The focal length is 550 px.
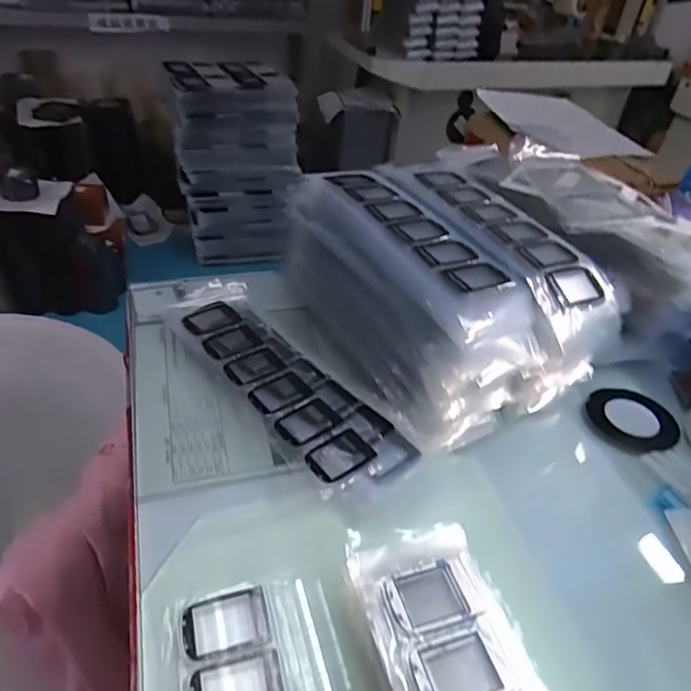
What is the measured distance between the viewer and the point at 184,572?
0.36 m

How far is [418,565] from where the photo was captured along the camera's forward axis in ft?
1.08

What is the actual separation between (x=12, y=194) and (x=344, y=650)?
71.41 inches

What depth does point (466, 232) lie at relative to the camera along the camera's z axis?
0.52m

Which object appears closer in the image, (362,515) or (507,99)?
(362,515)

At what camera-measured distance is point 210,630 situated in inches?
13.06

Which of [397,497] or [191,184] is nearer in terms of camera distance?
[397,497]

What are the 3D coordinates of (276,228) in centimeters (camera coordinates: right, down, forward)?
(-27.4, -46.5, 217.9)

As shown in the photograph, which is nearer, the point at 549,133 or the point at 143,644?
the point at 143,644

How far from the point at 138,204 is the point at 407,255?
2300mm

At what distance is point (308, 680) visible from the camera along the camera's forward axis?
307 millimetres

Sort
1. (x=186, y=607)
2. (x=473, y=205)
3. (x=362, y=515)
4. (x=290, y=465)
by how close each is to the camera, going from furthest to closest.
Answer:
(x=473, y=205) → (x=290, y=465) → (x=362, y=515) → (x=186, y=607)

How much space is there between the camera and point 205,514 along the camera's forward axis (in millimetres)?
401

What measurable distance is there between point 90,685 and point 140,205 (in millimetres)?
2240

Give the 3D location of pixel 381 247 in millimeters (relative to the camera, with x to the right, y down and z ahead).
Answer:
(32, -86, 480)

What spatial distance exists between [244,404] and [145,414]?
0.273ft

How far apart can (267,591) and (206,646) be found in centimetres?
4.6

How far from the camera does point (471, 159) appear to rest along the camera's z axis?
0.73 metres

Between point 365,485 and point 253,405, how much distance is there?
0.12 meters

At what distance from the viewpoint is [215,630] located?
33.2 cm

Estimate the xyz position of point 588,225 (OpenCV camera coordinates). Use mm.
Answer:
(242, -120, 543)

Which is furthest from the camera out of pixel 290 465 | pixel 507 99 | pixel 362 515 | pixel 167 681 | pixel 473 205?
pixel 507 99

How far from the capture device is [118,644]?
568mm
